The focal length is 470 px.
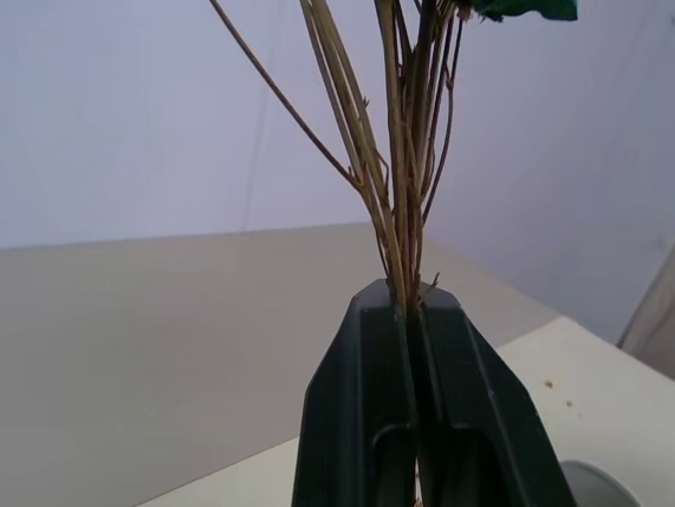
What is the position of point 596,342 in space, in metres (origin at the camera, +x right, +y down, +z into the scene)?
(0.397, 0.136, 0.695)

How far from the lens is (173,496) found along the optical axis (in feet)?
1.08

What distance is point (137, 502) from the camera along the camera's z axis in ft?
1.05

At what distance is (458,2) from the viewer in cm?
8.0

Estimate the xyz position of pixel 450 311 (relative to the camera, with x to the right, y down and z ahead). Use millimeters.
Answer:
(19, 9, 75)

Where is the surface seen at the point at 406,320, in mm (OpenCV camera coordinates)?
(12, 11, 79)

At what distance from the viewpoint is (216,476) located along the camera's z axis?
35.2 cm

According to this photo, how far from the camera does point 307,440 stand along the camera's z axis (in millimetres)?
63

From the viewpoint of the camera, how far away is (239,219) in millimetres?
712

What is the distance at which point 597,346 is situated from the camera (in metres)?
0.68

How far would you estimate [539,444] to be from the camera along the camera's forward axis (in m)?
0.06

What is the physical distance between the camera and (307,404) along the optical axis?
2.60 inches
